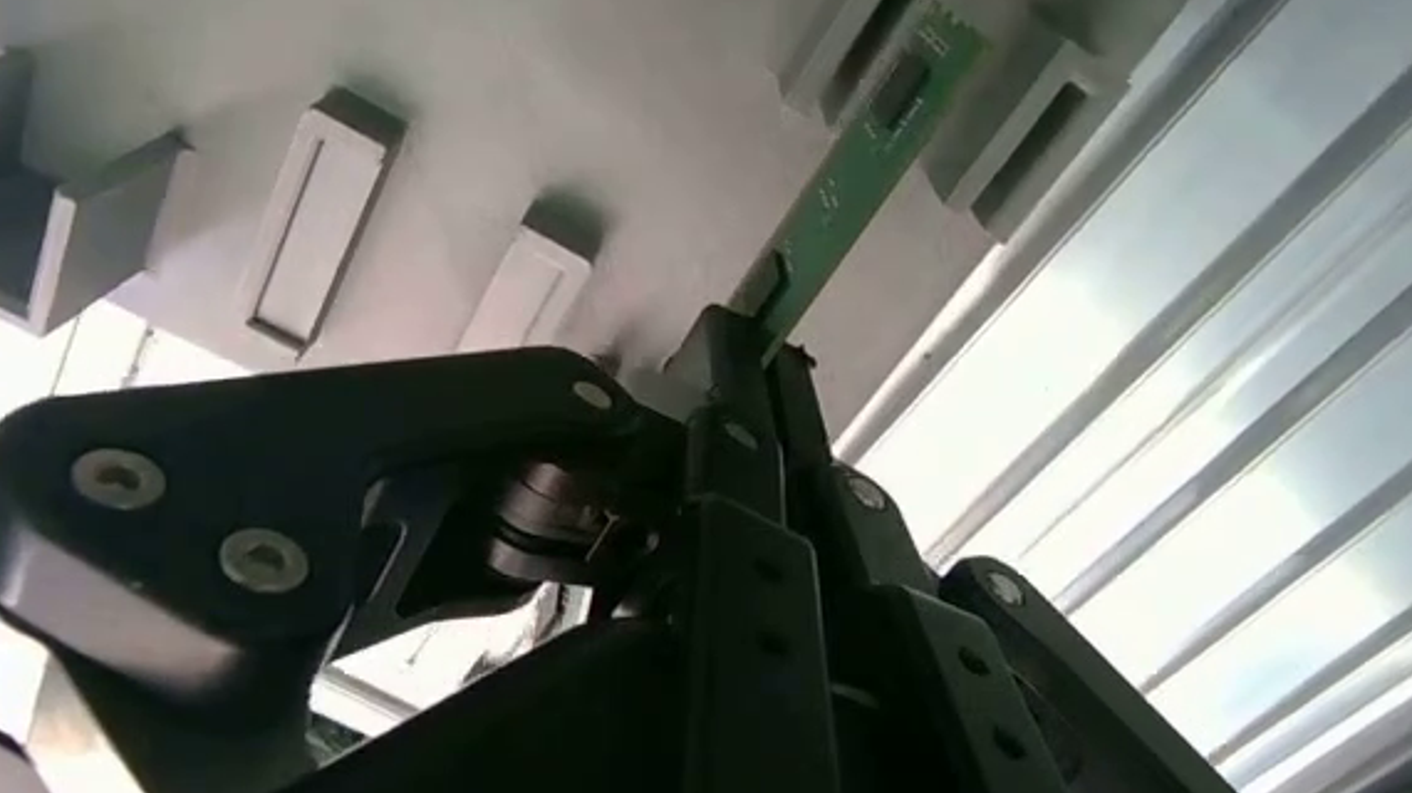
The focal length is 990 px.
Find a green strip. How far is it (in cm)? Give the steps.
Position in the image: (875, 149)
Edges: (758, 320), (964, 23)
Size in pixels = √((964 - 758)² + (320 - 23)²) = 361 px
Actual size ≈ 5.5 cm
Depth = focal length × actual size / size in pixels = 990 × 5.5 / 361 = 15.1 cm
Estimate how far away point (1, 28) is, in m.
0.199
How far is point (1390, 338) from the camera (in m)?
0.224
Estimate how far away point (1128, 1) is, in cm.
18.4
